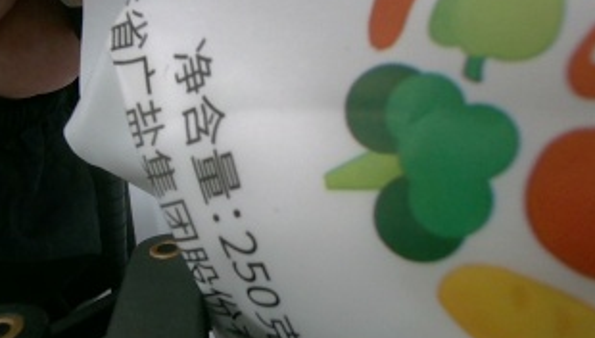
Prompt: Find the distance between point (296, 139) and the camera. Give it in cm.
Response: 6.2

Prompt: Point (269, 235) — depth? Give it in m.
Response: 0.067

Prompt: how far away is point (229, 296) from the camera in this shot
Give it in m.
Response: 0.076

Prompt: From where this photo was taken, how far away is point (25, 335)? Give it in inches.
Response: 2.8

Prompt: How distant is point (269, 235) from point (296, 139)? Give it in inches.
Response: 0.6

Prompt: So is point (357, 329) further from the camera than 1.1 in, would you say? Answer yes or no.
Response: yes

